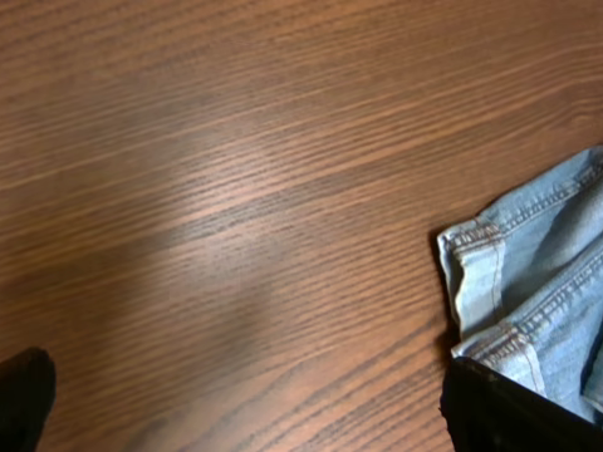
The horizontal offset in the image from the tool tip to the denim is 0.181 m to the right.
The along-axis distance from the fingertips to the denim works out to 0.143 m.
